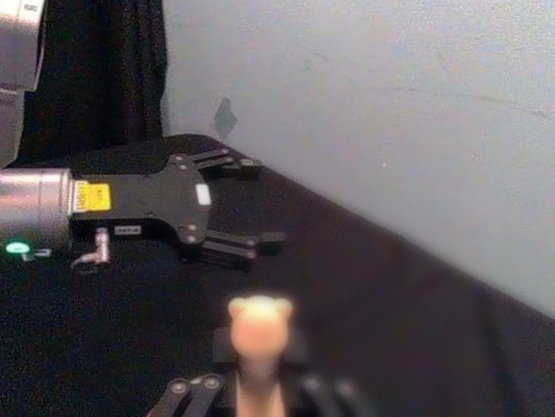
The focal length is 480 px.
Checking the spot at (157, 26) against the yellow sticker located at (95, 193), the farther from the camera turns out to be the spot at (157, 26).
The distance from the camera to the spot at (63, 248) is 31.9 cm.
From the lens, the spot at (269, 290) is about 46.7 cm away.
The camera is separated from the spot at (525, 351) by 41.4 cm.
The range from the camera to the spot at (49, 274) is 45.8 cm.
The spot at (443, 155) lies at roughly 50.6 cm from the camera.
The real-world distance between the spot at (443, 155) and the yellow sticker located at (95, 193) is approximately 35.0 cm.
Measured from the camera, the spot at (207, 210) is 33.1 cm away.
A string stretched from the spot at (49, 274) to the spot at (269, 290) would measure 21.8 cm.
